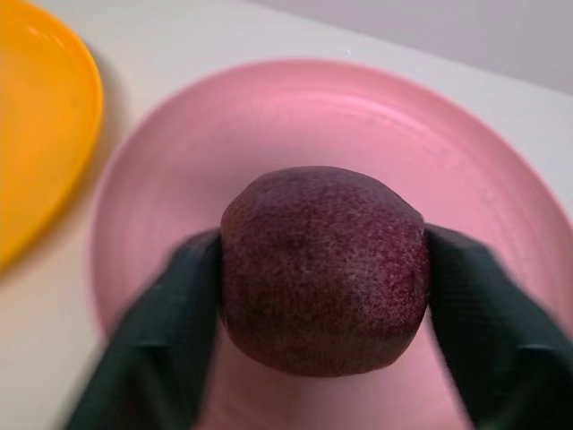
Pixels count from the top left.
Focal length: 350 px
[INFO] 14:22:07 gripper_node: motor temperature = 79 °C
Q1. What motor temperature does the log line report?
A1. 79 °C

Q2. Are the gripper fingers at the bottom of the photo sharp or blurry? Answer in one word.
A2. Blurry

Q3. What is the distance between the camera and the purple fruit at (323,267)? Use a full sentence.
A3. The purple fruit at (323,267) appears at a camera distance of 0.077 metres.

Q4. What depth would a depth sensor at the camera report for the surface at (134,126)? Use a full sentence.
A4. The distance between the lens and the surface at (134,126) is 0.180 metres.

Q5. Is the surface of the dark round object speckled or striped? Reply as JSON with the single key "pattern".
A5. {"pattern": "speckled"}

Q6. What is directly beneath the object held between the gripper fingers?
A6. A pink plate

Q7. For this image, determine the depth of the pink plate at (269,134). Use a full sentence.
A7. From the look of it, the pink plate at (269,134) is 0.185 metres from the camera.

